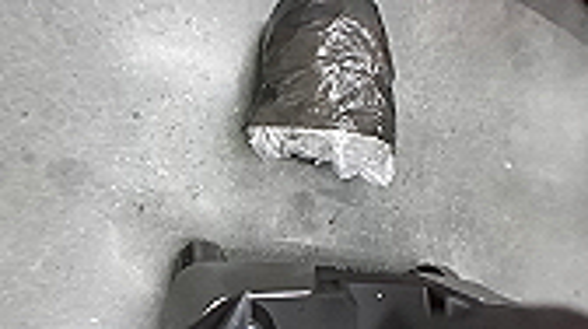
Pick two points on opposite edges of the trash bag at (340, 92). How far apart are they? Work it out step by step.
True span ≈ 24.5 cm
Endpoints: (257, 92), (390, 92)
Span in the image = 390 - 257 = 133 px
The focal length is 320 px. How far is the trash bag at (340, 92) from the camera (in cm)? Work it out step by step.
Distance = focal length × true span / span in the image = 320 × 24.5 / 133 = 58.9 cm
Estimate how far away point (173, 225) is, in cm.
63.4
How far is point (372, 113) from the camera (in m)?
0.569
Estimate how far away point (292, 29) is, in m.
0.572
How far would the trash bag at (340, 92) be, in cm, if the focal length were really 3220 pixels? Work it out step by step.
Distance = focal length × true span / span in the image = 3220 × 24.5 / 133 = 593.2 cm
